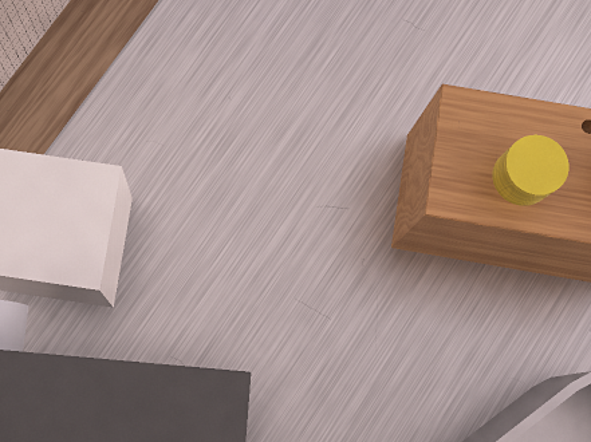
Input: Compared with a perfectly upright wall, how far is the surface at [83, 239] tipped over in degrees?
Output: 90
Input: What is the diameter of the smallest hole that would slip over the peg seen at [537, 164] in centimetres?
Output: 2
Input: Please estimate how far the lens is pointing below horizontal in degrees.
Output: 76
